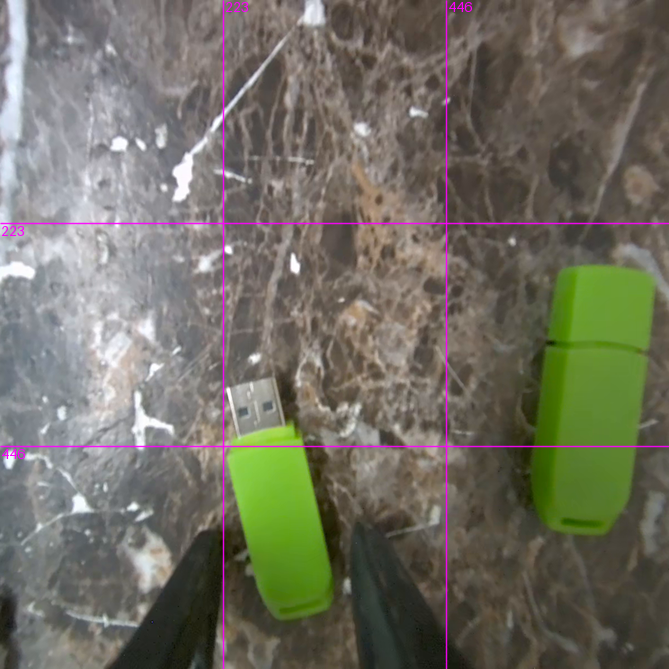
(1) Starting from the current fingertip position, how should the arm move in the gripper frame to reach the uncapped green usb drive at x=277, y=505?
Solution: left by 0.3 centimetres, up by 1.4 centimetres, back by 0.0 centimetres
